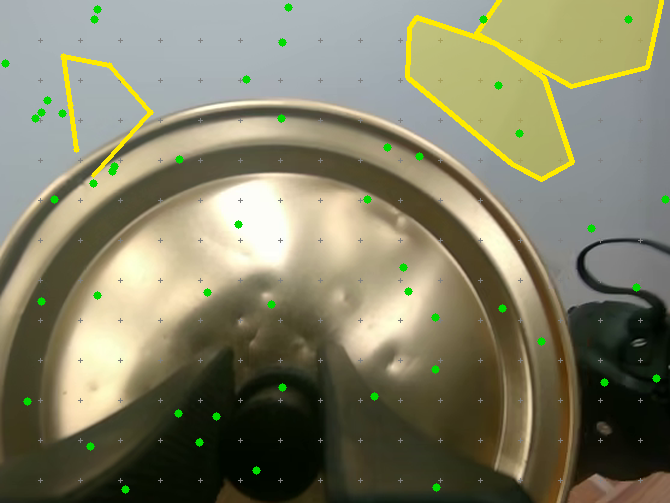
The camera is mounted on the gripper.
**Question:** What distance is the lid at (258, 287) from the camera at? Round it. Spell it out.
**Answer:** fourteen centimetres

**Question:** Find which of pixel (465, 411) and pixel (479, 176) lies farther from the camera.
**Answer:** pixel (479, 176)

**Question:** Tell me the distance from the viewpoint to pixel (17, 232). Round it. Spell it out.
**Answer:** thirteen centimetres

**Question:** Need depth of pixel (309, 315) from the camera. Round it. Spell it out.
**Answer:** fourteen centimetres

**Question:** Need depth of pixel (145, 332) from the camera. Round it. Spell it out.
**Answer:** fourteen centimetres

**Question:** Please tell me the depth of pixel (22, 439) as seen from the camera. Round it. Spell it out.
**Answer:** thirteen centimetres

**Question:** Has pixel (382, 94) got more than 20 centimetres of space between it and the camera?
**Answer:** yes

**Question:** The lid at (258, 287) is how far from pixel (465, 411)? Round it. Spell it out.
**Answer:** seven centimetres

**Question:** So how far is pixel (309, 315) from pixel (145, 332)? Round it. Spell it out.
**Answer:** five centimetres

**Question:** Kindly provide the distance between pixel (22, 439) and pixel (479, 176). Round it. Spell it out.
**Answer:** forty-nine centimetres

